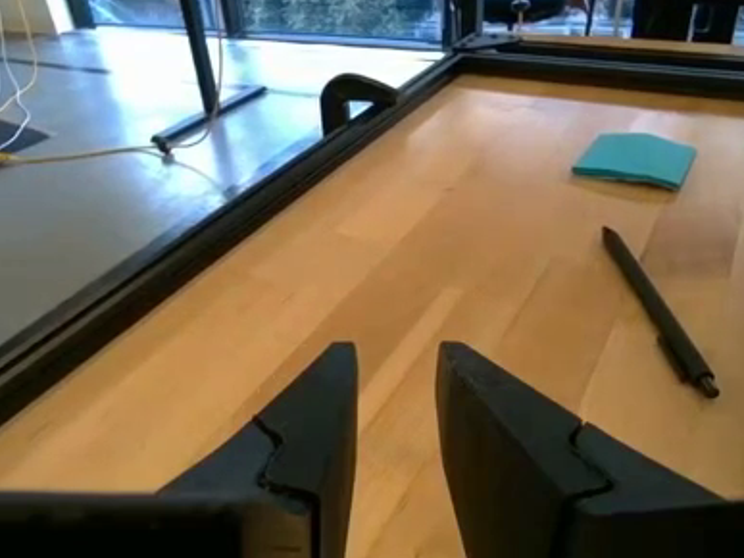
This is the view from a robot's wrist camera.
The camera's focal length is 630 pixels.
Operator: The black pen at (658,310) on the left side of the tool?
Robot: No.
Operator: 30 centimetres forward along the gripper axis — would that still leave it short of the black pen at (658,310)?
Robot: No.
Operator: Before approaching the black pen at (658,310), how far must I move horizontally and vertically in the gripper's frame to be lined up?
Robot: Right: 15.7 centimetres, down: 7.8 centimetres.
